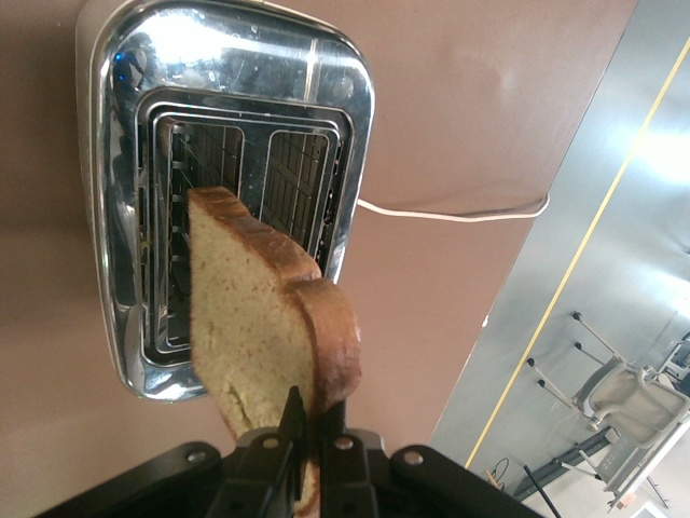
Let me know the depth of the spot at column 248, row 46. (Unit: cm) Answer: 19.8
Please verify whether the lens is less than 30 cm from the spot at column 474, row 165. Write 1 for yes and 0 for no. Answer: 0
How far does the camera sit from the spot at column 450, row 291? (Unit: cm) Answer: 71.8
The spot at column 254, row 139 — depth? (Unit: cm) Answer: 22.3
Work out which of the spot at column 169, row 236 and the spot at column 177, row 19 is closer to the camera. Answer: spot at column 177, row 19
